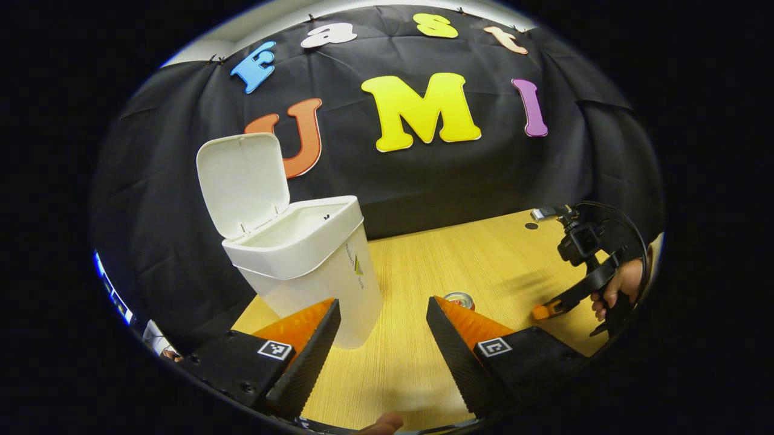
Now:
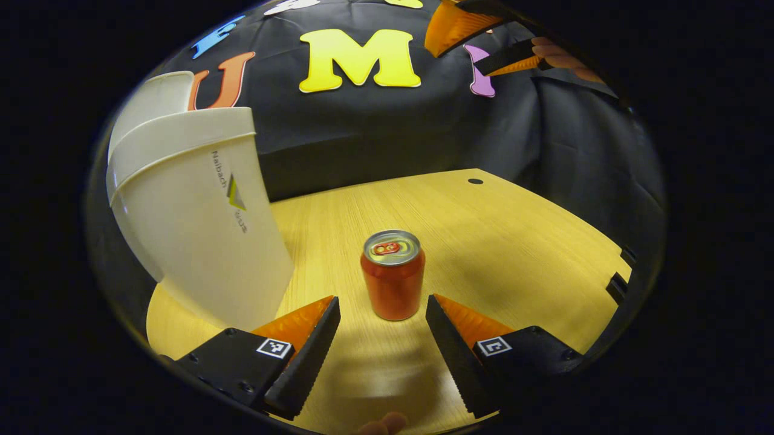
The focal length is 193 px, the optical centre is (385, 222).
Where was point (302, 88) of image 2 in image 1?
[379, 147]
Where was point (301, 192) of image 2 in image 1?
[382, 235]
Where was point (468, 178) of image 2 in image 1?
[526, 223]
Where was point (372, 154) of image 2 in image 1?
[444, 205]
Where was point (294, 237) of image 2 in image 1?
[381, 279]
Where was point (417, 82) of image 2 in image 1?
[478, 134]
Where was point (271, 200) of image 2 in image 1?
hidden
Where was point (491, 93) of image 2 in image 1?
[544, 132]
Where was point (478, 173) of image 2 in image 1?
[535, 215]
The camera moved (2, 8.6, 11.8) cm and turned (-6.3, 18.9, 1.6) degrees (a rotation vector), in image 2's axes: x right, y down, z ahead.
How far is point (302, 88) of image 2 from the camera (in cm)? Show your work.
In image 1: (379, 147)
Lens distortion: too large to triangulate
Depth: about 34.5 cm
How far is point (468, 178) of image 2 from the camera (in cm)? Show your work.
In image 1: (526, 223)
Lens distortion: too large to triangulate
Depth: about 61.4 cm
